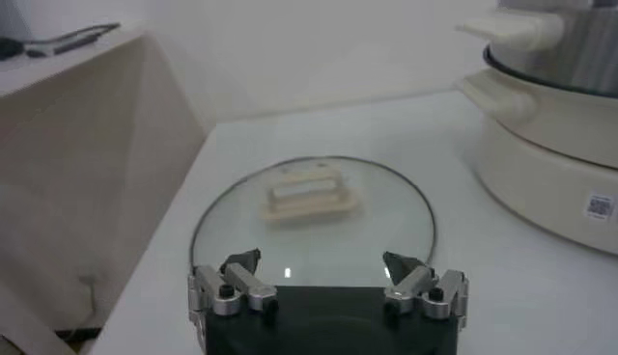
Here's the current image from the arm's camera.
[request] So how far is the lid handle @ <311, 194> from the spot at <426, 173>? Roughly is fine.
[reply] 0.17 meters
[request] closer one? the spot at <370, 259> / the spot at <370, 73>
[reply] The spot at <370, 259>
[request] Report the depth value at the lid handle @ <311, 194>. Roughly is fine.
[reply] 0.36 meters
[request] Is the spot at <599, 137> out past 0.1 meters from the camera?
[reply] Yes
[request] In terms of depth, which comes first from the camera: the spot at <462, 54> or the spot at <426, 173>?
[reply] The spot at <426, 173>
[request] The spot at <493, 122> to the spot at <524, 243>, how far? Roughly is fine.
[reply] 0.13 meters
